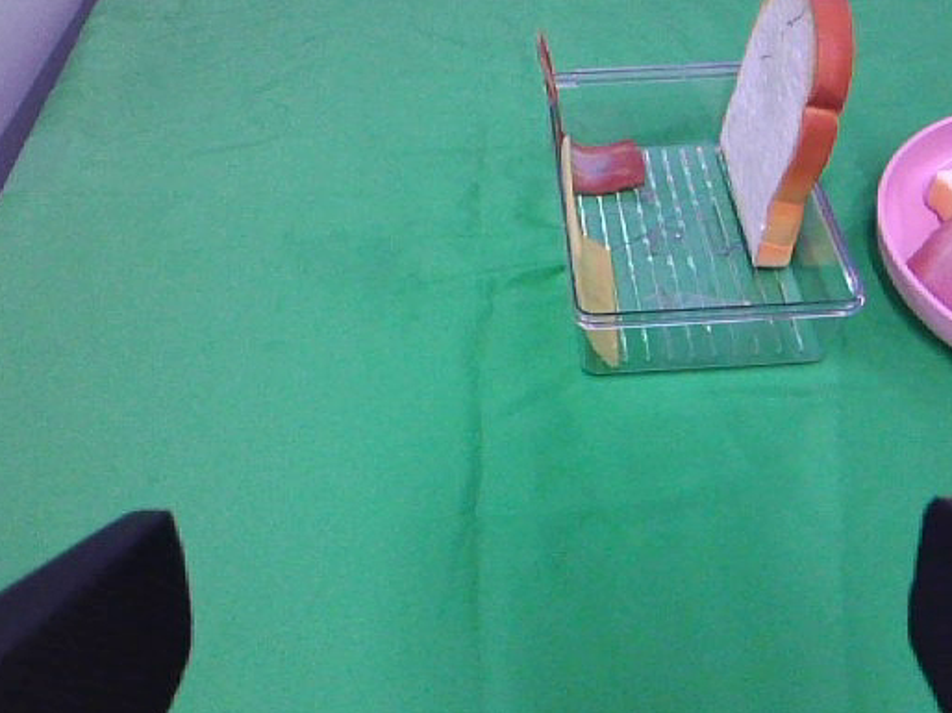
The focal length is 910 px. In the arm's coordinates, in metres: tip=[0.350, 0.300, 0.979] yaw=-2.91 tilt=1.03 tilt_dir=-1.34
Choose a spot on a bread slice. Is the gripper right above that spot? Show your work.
Bread slice: at (780, 128)
Where the gripper would land: below the image
Error right in the image ~ 0.116 m
Error up in the image ~ 0.300 m
Image right, in the arm's axes = (cos(yaw), sin(yaw)) = (cos(-2.91), sin(-2.91)) = (-0.973, -0.230)
Image up, in the arm's axes = (-sin(yaw), cos(yaw)) = (0.230, -0.973)
Move = error right * image right + error up * image up = 0.116 * (-0.973, -0.230) + 0.300 * (0.230, -0.973) = (-0.044, -0.319) m
New position = tip + move = (0.350, 0.300) + (-0.044, -0.319) = (0.306, -0.019) m
Distance to move = sqrt((-0.044)**2 + (-0.319)**2) = 0.322 m
Lined up (within 0.02 m)? 0.322 >= 0.02, so no
